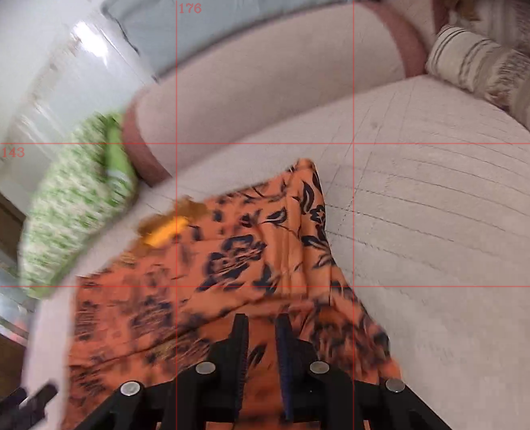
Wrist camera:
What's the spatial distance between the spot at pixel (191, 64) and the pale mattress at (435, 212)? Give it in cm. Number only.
55.3
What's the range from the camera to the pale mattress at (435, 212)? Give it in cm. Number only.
19.3
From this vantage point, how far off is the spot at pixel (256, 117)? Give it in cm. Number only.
48.1
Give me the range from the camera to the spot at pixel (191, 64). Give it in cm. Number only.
47.5
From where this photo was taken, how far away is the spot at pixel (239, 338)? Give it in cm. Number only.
9.0
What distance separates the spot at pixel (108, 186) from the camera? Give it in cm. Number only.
46.1
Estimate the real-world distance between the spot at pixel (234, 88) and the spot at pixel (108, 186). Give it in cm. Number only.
33.8
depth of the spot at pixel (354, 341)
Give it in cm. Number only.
14.9
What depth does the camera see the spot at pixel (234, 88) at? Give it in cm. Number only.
45.2
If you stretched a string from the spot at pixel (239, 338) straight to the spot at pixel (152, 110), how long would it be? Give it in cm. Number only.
56.0
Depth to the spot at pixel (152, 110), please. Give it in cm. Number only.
49.2
